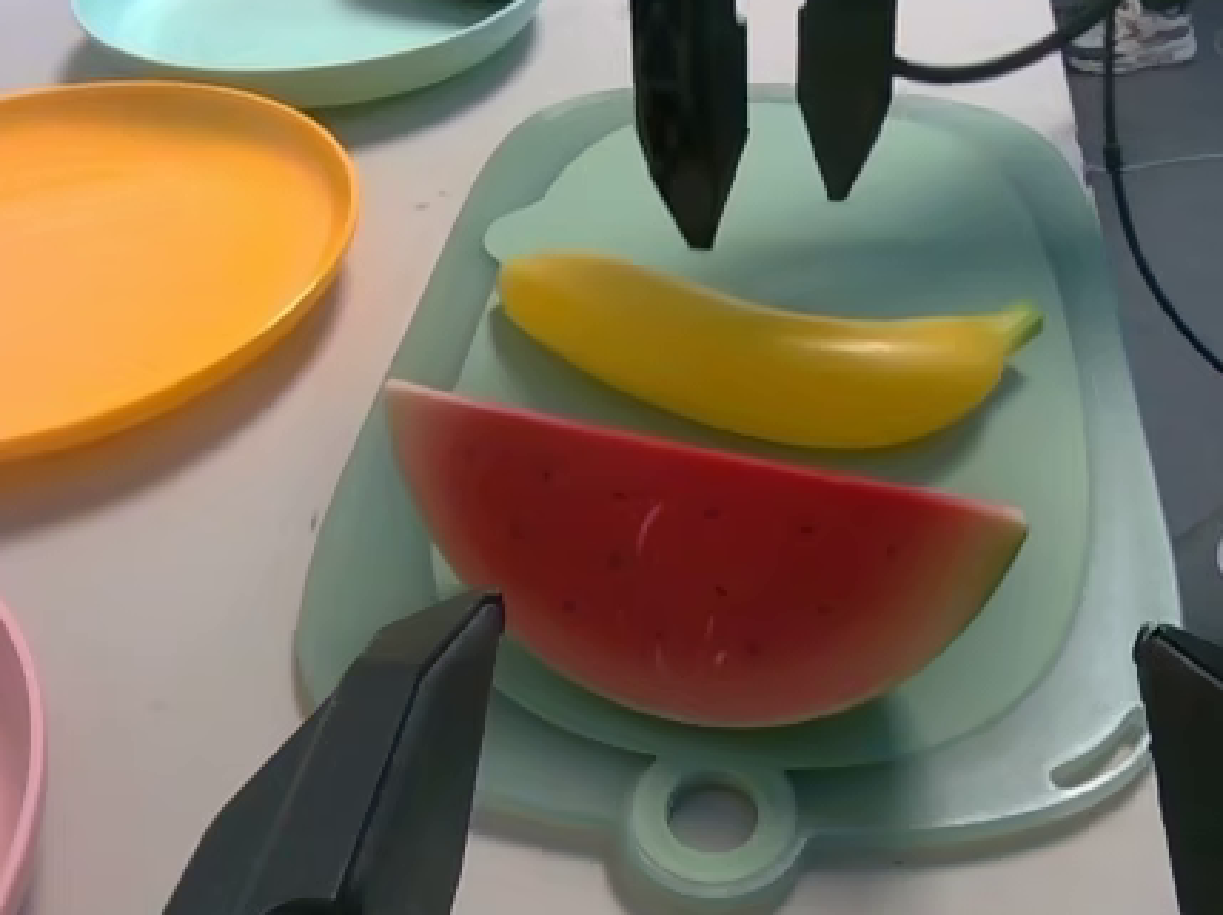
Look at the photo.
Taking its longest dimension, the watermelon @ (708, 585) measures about 106mm.
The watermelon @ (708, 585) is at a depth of 211mm.
